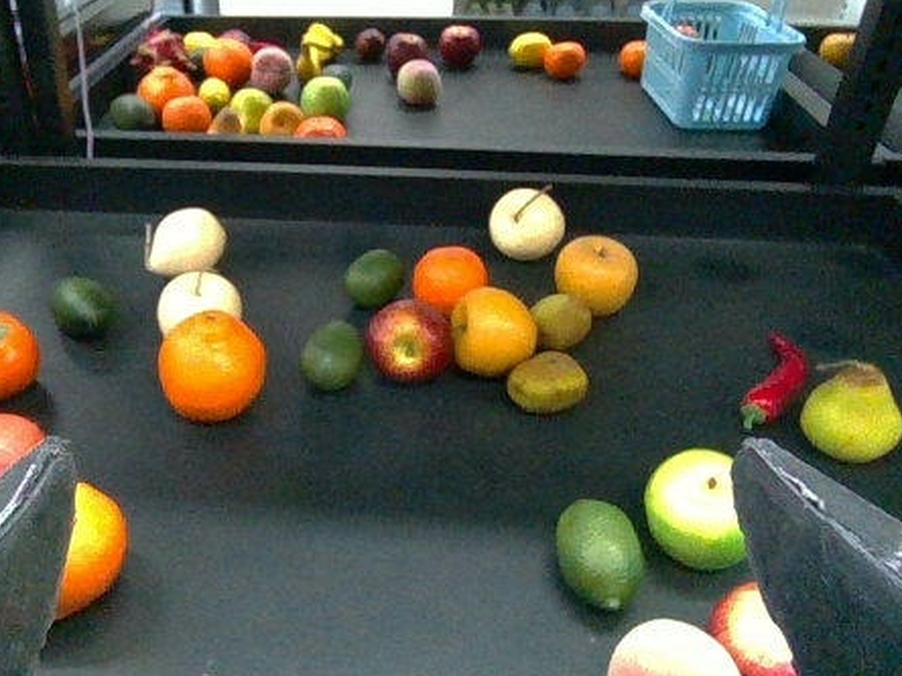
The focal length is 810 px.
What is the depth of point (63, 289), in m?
0.842
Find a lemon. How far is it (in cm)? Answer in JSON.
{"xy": [527, 49], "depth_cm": 181.3}
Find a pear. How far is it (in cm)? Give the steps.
Pixel: (852, 419)
Edge pixels: (852, 362), (852, 461)
Span in the image = 461 - 362 = 99 px
True span ≈ 8.5 cm
Depth = focal length · true span / span in the image = 810 · 8.5 / 99 = 69.5 cm
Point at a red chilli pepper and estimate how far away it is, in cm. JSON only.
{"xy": [775, 390], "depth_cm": 74.2}
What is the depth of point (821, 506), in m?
0.085
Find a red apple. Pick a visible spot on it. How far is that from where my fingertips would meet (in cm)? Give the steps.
Where the fingertips would meet: pixel (395, 469), depth ≈ 10.0 cm
Red apple: pixel (409, 340), depth ≈ 76.5 cm
Forward = object depth - fingertip depth = 76.5 - 10.0 = 66.5 cm
Right of the fingertips ≈ 6.5 cm
Down from the fingertips ≈ 2.7 cm
Straight-line distance = √(forward² + right² + down²) = √(66.5² + 6.5² + 2.7²) = 66.9 cm
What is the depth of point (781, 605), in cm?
9.2
